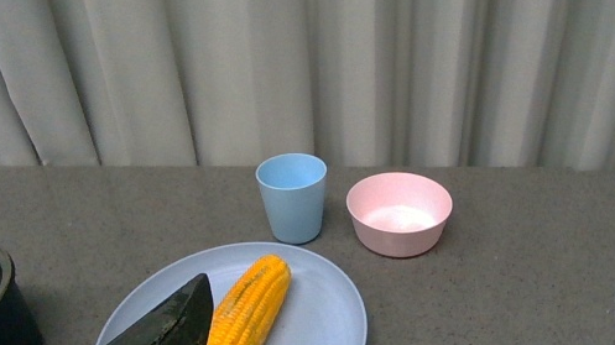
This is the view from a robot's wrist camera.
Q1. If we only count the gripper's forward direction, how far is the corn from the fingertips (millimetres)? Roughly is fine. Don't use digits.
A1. two hundred twenty-one millimetres

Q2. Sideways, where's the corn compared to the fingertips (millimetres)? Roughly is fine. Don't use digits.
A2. one hundred seven millimetres to the left

